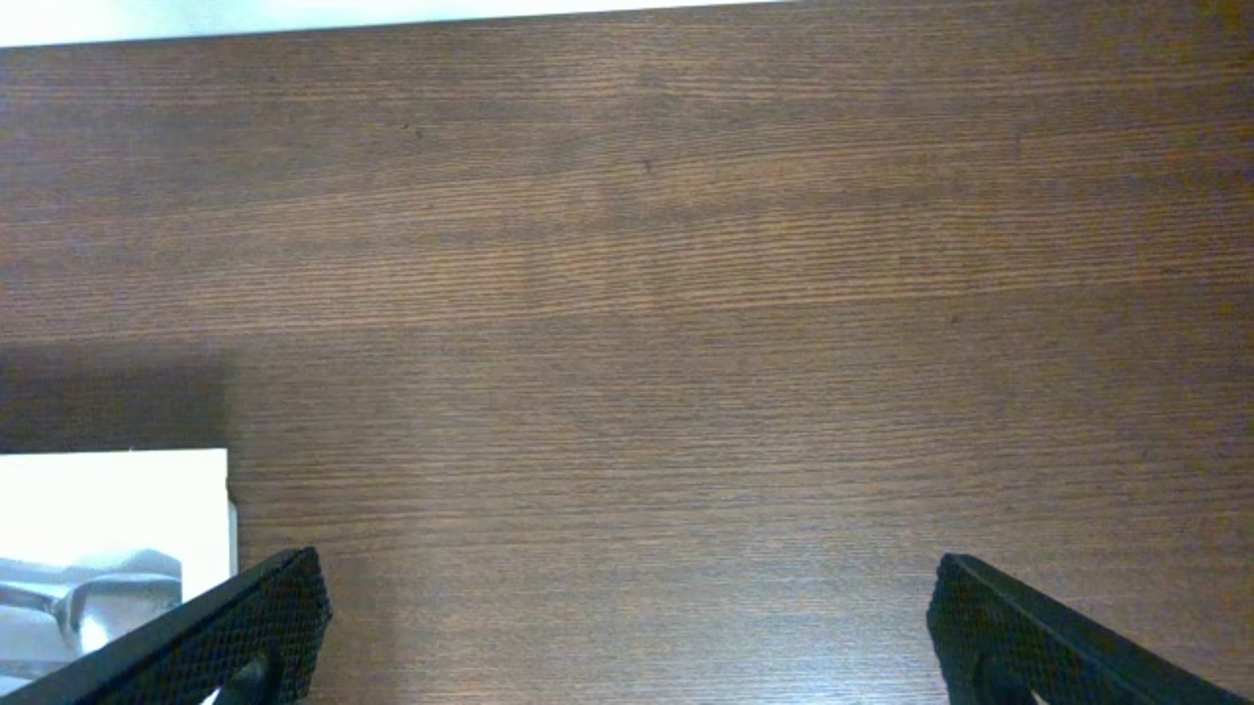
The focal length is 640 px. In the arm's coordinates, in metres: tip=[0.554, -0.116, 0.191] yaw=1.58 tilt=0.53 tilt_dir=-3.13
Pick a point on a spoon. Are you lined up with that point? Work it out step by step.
Spoon: pixel (120, 600)
Where the gripper would land: (624, 468)
Offset right in the image ≈ -0.225 m
Offset up in the image ≈ -0.059 m
Image right, in the arm's axes = (cos(yaw), sin(yaw)) = (cos(1.58), sin(1.58)) = (-0.009, 1.000)
Image up, in the arm's axes = (-sin(yaw), cos(yaw)) = (-1.000, -0.009)
Move = offset right × image right + offset up × image up = -0.225 × (-0.009, 1.000) + (-0.059) × (-1.000, -0.009) = (0.061, -0.224) m
Target = tip + move = (0.554, -0.116) + (0.061, -0.224) = (0.615, -0.340) m
Distance to move = √(0.061² + (-0.224)²) = 0.232 m
Lined up (within 0.02 m)? 0.232 ≥ 0.02, so no
